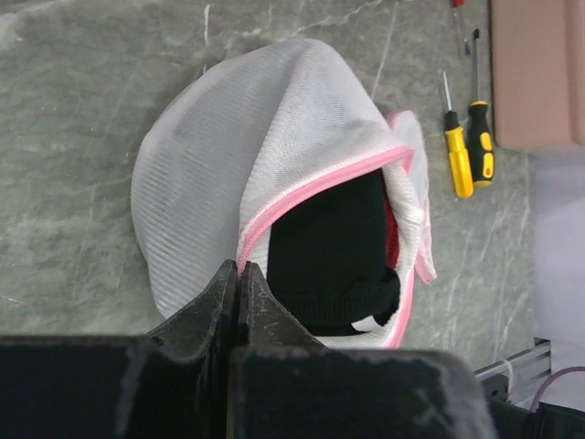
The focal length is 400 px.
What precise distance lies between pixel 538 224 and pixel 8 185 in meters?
0.758

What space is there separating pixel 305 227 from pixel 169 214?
0.225 ft

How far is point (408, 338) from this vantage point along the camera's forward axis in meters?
0.411

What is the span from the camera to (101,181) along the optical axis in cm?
21.2

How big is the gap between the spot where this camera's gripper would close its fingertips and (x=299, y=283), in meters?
0.053

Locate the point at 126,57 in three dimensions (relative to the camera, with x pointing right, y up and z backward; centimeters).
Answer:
(-9.7, 9.5, -22.2)

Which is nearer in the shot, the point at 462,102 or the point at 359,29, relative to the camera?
the point at 359,29

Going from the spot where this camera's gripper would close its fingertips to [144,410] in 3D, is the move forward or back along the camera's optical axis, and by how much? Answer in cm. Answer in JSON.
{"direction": "back", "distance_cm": 11.4}

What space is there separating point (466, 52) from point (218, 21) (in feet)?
1.173

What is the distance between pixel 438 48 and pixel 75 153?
410 mm

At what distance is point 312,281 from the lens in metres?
0.197

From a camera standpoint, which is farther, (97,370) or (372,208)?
(372,208)

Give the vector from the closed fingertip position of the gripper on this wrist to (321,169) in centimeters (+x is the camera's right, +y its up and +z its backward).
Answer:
(3.0, 3.8, -1.3)

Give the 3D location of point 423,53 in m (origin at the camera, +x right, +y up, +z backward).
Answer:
(0.140, 0.179, -0.437)

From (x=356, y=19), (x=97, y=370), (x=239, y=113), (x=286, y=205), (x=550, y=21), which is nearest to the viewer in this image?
(x=97, y=370)

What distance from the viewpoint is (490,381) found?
527 millimetres

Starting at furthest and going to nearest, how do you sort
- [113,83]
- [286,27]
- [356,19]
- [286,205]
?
[356,19] → [286,27] → [113,83] → [286,205]

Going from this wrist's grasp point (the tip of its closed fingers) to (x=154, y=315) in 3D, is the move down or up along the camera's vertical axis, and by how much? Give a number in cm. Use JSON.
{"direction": "down", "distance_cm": 4.0}

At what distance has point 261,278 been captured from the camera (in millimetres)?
120

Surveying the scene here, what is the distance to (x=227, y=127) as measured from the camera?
0.195m

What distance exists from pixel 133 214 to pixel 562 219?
0.701 m

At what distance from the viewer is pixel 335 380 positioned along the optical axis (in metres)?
0.032

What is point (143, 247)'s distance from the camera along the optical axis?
211 mm

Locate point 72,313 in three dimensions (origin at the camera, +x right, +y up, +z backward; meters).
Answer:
(-0.118, -0.050, -0.201)

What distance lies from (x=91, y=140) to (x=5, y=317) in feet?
0.330

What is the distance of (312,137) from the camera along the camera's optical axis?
0.178m

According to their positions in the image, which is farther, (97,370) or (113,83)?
(113,83)
